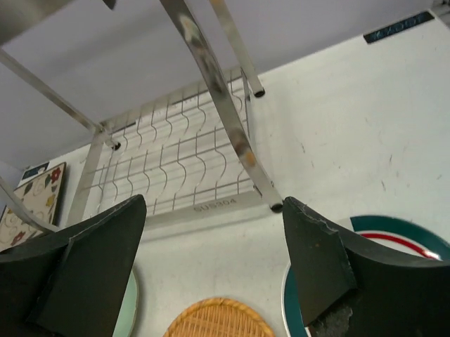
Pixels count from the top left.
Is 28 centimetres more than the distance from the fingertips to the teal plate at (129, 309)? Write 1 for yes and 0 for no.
0
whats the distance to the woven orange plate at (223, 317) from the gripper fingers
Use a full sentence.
The straight-line distance between the gripper tips and the woven orange plate at (223, 317) is 0.265 metres.
